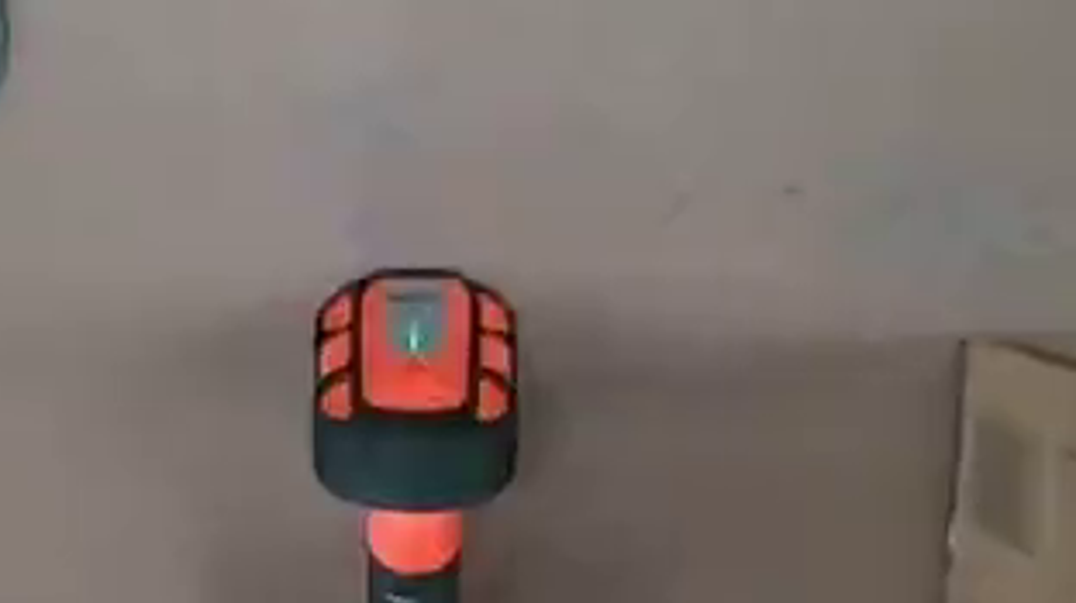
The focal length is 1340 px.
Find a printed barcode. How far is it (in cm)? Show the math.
Location: (1001, 453)
Edges: (1003, 418), (1003, 542)
Apparent span = 542 - 418 = 124 px
Physical span ≈ 4.4 cm
Depth = focal length × physical span / apparent span = 1340 × 4.4 / 124 = 47.5 cm
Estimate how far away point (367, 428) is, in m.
0.422
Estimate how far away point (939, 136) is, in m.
0.485
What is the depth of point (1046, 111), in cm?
48.3
